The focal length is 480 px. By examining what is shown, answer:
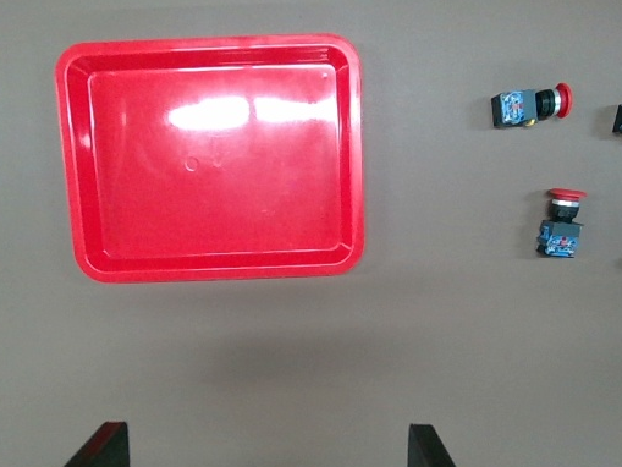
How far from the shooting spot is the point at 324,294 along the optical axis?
0.576 meters

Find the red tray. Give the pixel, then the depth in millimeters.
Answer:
(212,45), 510 millimeters

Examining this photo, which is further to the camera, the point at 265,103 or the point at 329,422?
the point at 329,422

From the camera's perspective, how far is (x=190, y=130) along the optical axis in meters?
0.549

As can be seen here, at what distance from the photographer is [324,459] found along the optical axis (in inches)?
23.60

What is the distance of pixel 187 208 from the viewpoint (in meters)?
0.559

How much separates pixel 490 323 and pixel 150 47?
0.508 m

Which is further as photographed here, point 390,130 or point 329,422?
point 329,422

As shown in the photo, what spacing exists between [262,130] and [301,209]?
102mm

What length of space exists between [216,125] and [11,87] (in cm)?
23.8

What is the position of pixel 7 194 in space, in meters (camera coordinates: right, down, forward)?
(-0.358, -0.046, 0.549)

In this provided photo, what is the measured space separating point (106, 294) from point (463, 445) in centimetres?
49.1

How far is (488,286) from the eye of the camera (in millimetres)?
582

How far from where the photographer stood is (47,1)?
0.528 metres

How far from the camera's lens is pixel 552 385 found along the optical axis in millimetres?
599

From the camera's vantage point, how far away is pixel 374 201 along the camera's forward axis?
56.6 cm

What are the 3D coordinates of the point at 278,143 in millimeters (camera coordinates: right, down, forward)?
(-39, -104, 554)
